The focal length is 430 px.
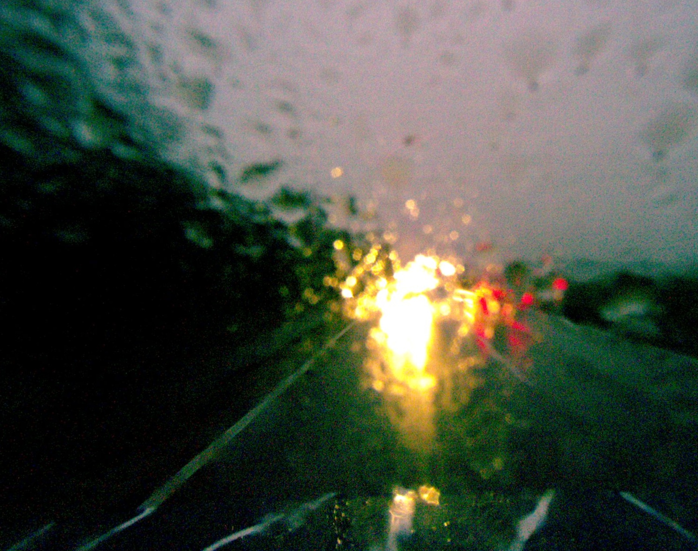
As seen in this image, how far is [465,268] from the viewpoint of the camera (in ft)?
8.75

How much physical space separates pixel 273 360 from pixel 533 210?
7981mm

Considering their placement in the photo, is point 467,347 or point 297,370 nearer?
point 297,370

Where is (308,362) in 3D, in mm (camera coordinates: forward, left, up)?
(8519, 770, -1693)

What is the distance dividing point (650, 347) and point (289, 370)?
28.3 ft

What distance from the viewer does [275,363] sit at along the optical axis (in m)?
9.42

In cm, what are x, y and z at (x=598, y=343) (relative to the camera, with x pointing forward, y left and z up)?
(974, -609, -166)

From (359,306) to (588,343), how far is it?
1505cm

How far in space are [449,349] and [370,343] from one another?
1.98 m

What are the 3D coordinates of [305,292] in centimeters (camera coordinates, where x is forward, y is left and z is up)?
(3162, 300, -127)

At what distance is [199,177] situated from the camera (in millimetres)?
14662

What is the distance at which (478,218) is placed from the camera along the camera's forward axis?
244cm

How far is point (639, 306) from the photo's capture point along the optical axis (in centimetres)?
2781

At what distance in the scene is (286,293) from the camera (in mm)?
28081

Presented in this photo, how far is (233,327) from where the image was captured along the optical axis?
16438mm

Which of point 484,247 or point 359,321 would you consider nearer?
point 484,247

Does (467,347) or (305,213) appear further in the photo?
(305,213)

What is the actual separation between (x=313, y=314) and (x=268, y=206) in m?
14.2

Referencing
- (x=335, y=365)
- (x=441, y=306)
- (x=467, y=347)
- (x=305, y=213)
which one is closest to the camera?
(x=335, y=365)

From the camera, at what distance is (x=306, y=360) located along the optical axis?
8942 mm

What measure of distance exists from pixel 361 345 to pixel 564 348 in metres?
4.66

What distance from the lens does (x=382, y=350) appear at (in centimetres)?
929

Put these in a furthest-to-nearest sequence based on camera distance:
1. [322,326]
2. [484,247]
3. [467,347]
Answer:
[322,326] → [467,347] → [484,247]
